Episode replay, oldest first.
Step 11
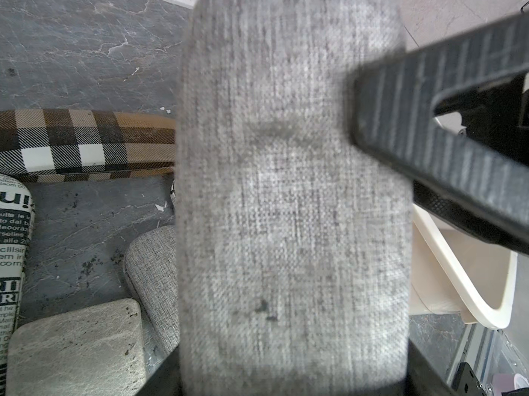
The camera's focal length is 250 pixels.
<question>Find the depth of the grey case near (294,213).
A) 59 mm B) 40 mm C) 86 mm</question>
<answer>A)</answer>
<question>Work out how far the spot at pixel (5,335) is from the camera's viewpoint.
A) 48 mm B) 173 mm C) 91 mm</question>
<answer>B)</answer>
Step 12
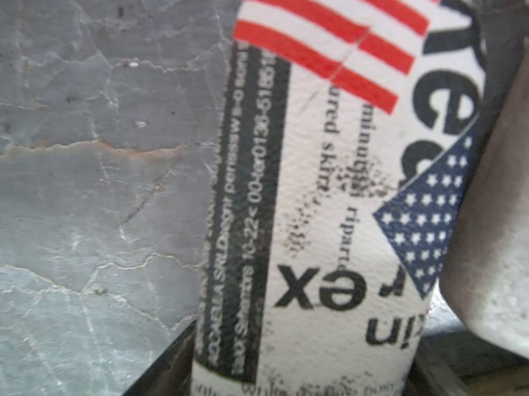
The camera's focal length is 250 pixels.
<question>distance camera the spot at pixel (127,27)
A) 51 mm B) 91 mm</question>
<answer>B)</answer>
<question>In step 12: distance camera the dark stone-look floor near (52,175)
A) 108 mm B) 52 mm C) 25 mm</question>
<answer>A)</answer>
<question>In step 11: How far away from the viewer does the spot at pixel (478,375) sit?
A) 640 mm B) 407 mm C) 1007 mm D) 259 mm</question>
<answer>B)</answer>
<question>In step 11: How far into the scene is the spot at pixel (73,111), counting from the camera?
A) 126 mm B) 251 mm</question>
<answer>B)</answer>
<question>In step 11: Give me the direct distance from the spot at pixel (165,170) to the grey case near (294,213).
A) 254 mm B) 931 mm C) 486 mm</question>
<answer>A)</answer>
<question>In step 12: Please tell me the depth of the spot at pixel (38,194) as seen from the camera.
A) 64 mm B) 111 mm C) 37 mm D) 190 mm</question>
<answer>B)</answer>
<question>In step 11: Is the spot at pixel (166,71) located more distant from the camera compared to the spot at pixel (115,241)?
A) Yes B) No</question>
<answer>A)</answer>
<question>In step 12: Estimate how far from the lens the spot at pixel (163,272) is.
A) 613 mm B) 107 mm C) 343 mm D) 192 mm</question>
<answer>B)</answer>
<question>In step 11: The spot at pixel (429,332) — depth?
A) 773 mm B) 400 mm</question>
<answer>B)</answer>
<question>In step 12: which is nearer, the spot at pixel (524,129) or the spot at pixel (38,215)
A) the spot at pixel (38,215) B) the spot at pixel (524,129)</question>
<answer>B)</answer>
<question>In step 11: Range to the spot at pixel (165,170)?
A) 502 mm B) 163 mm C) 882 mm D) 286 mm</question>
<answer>D)</answer>
